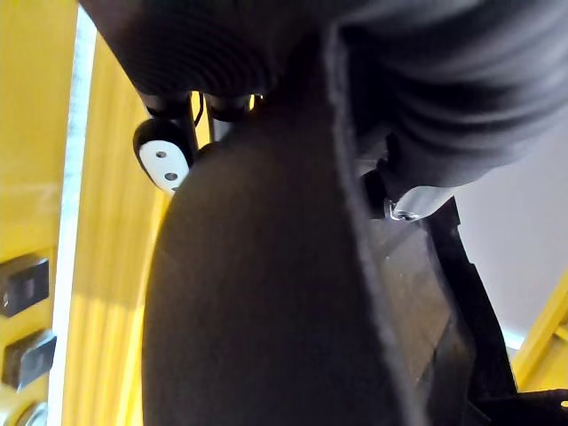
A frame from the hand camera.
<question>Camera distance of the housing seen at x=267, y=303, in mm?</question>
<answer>65 mm</answer>
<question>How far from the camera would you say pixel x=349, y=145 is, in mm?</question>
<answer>62 mm</answer>
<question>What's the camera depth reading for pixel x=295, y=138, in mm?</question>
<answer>67 mm</answer>
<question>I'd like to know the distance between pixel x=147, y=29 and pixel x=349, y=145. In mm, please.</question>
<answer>55 mm</answer>
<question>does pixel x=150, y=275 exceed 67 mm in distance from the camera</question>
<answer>yes</answer>
